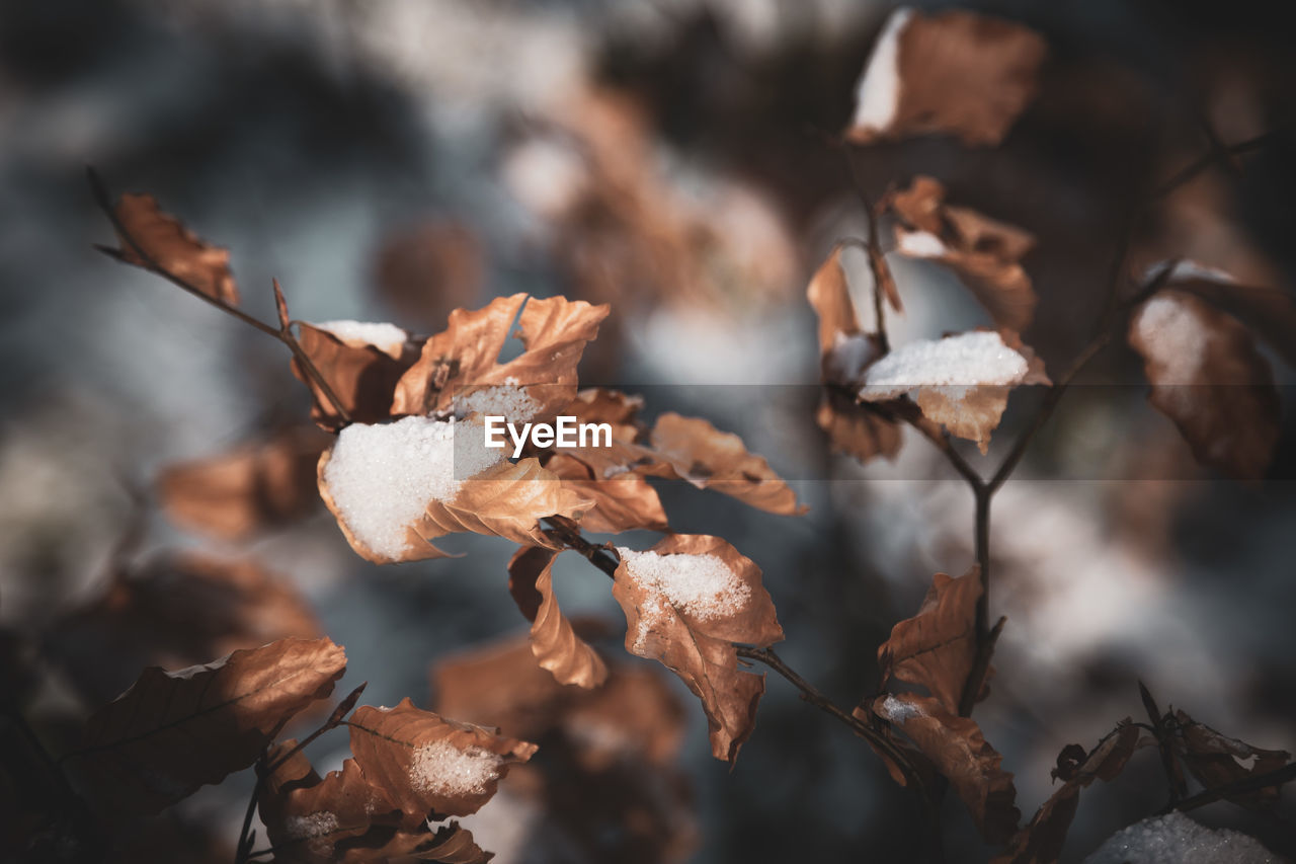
I'd like the distance from the camera to the dry brown leaf at <197, 721>.
[A] 0.053 metres [B] 0.177 metres [C] 0.097 metres
-> B
I'd like to know the distance between the dry brown leaf at <197, 721> and the twig at <205, 296>.
[A] 0.094 metres [B] 0.052 metres
-> A
how long is the dry brown leaf at <197, 721>
[A] 0.063 metres [B] 0.103 metres
-> A
